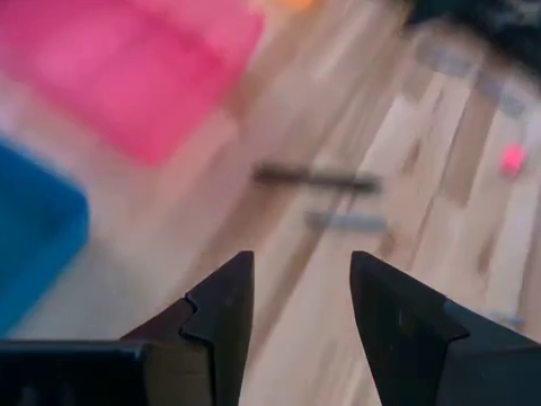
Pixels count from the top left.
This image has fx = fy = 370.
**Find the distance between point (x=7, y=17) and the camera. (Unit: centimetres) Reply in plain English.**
In camera coordinates, point (x=7, y=17) has a depth of 35.7cm.

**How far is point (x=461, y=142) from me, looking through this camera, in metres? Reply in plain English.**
The depth of point (x=461, y=142) is 0.459m.

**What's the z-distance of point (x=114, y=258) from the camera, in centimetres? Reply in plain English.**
Measured from the camera, point (x=114, y=258) is 29.8cm away.

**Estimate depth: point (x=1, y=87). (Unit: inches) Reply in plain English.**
In camera coordinates, point (x=1, y=87) has a depth of 13.0in.

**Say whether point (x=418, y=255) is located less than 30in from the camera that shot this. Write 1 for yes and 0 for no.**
1

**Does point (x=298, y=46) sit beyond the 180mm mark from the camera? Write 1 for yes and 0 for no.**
1

